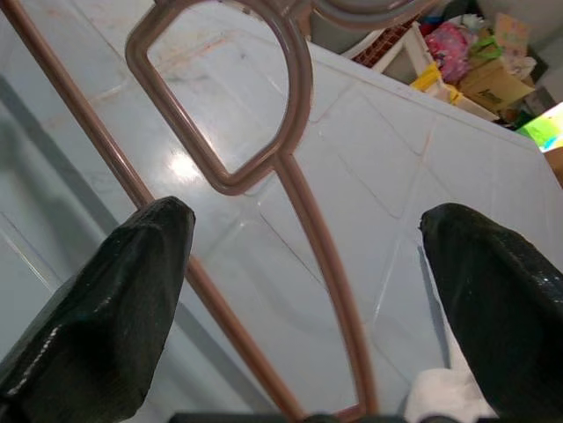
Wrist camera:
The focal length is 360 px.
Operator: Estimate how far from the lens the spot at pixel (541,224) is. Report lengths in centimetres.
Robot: Roughly 44.0 cm.
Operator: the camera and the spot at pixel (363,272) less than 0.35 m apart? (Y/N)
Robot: Y
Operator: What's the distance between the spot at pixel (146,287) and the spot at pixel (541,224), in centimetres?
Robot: It's about 50.6 cm.
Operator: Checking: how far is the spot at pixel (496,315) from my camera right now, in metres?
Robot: About 0.071 m from the camera.
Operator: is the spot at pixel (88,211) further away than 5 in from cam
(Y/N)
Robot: Y
